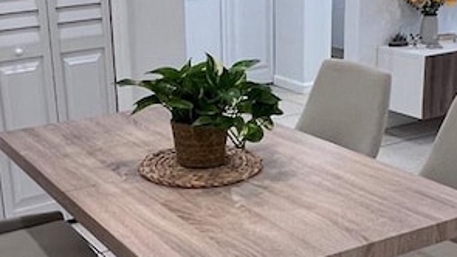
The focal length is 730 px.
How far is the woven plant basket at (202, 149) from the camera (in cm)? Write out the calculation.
Edges: (173, 146), (227, 146)
Physical size ≈ 14.9 cm
Apparent size = 227 − 173 = 54 px
Depth = focal length × physical size ÷ apparent size = 730 × 14.9 ÷ 54 = 201.4 cm
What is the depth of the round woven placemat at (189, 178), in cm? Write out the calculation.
Edges: (138, 170), (262, 168)
Physical size ≈ 34.7 cm
Apparent size = √((262 − 138)² + (170 − 168)²) = 124 px
Depth = focal length × physical size ÷ apparent size = 730 × 34.7 ÷ 124 = 204.3 cm
